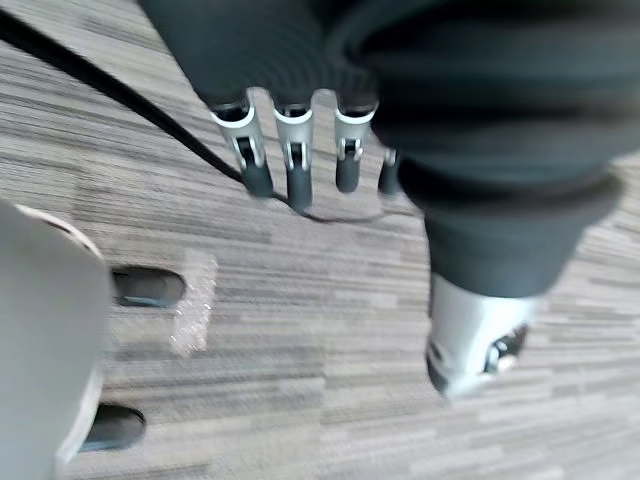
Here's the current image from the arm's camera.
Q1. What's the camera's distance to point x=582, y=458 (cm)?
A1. 98.8 cm

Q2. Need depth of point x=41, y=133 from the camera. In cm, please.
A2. 46.4 cm

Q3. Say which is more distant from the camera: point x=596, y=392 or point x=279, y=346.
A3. point x=596, y=392

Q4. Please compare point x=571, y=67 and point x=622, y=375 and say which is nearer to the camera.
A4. point x=571, y=67

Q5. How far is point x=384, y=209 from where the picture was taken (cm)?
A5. 72.1 cm

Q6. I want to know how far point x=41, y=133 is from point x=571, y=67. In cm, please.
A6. 65.2 cm

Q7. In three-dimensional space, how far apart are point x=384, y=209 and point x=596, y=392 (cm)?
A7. 104.0 cm

